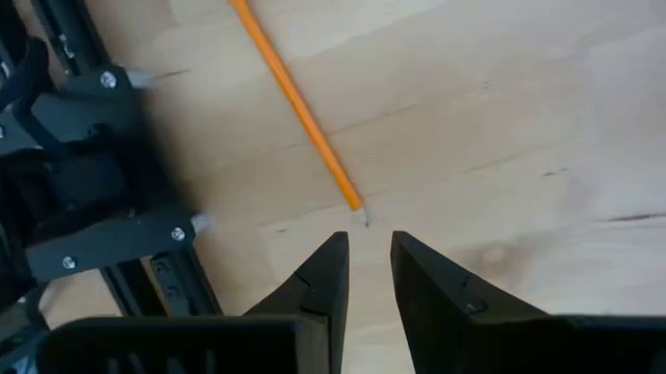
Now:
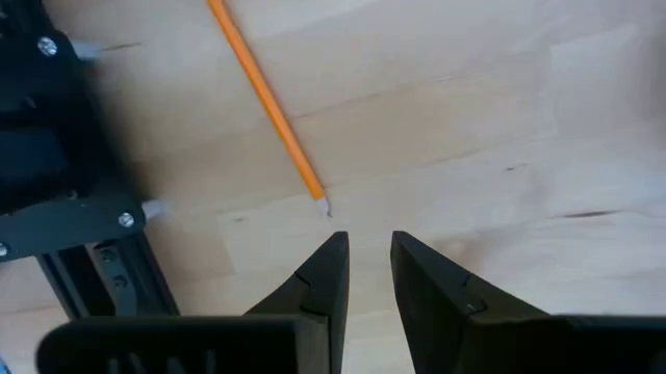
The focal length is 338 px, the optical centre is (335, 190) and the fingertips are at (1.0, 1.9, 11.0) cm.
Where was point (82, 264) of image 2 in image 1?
[138, 275]
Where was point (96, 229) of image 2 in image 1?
[150, 243]
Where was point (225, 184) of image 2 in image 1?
[267, 197]
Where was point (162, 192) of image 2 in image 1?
[209, 207]
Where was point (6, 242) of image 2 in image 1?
[74, 257]
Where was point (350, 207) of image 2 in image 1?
[389, 217]
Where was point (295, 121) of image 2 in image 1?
[332, 135]
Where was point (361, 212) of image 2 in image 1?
[400, 221]
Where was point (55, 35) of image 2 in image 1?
[115, 70]
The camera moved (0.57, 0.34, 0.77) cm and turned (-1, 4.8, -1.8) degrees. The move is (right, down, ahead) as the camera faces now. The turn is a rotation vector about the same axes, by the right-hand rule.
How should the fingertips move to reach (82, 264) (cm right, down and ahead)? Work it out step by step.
Match in image 1: (138, 275)
Lens distortion: small, but the shift is too small to rely on once the turn is undone
Depth by eye ~ 24.0 cm
Right of the camera ~ -18.2 cm
Down from the camera ~ 5.3 cm
Offset = (right, down, depth) - fingertips = (-18.2, 5.3, 24.0) - (1.0, 1.9, 11.0) = (-19.2, 3.4, 13.0) cm
Between the fingers? no
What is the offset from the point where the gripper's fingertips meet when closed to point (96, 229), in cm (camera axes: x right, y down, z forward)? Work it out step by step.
Match in image 1: (150, 243)
Lens distortion: small, but the shift is too small to rely on once the turn is undone
Depth by eye ~ 21.6 cm
Right of the camera ~ -15.5 cm
Down from the camera ~ 2.5 cm
Offset = (right, down, depth) - fingertips = (-15.5, 2.5, 21.6) - (1.0, 1.9, 11.0) = (-16.5, 0.6, 10.6) cm
Between the fingers? no
